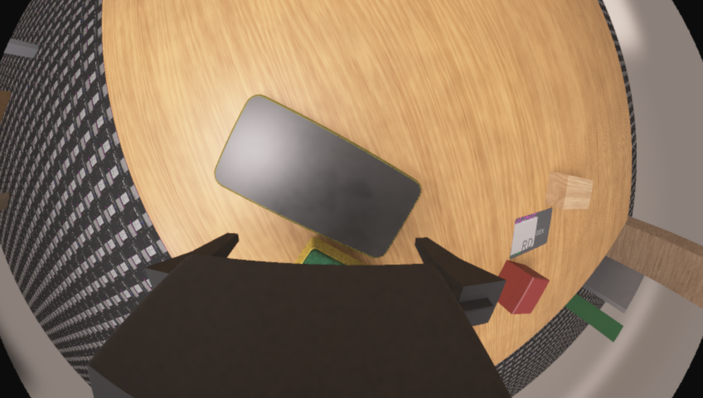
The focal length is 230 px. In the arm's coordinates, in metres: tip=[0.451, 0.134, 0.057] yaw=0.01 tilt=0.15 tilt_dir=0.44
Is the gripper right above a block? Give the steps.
Block: pixel (521, 288)
Spot straight below the gripper: (320, 213)
Offset right in the picture ≈ 0.214 m
Offset up in the picture ≈ -0.086 m
Picture right, in the arm's axes = (cos(yaw), sin(yaw)) = (cos(0.01), sin(0.01)) = (1.000, 0.010)
Picture up, in the arm's axes = (-sin(yaw), cos(yaw)) = (-0.010, 1.000)
Move = offset right × picture right + offset up × picture up = 0.214 × (1.000, 0.010) + (-0.086) × (-0.010, 1.000) = (0.215, -0.084) m
Goal = tip + move = (0.451, 0.134) + (0.215, -0.084) = (0.666, 0.050) m
Length of the move = √(0.215² + (-0.084)²) = 0.231 m
Lined up (within 0.02 m)? 0.231 ≥ 0.02, so no
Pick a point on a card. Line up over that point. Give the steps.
Card: pixel (530, 232)
Spot straight below the gripper: (320, 213)
Offset right in the picture ≈ 0.260 m
Offset up in the picture ≈ -0.038 m
Picture right, in the arm's axes = (cos(yaw), sin(yaw)) = (cos(0.01), sin(0.01)) = (1.000, 0.010)
Picture up, in the arm's axes = (-sin(yaw), cos(yaw)) = (-0.010, 1.000)
Move = offset right × picture right + offset up × picture up = 0.260 × (1.000, 0.010) + (-0.038) × (-0.010, 1.000) = (0.260, -0.035) m
Goal = tip + move = (0.451, 0.134) + (0.260, -0.035) = (0.711, 0.099) m
Length of the move = √(0.260² + (-0.035)²) = 0.262 m
Lined up before moving (within 0.02 m)? 0.262 ≥ 0.02, so no
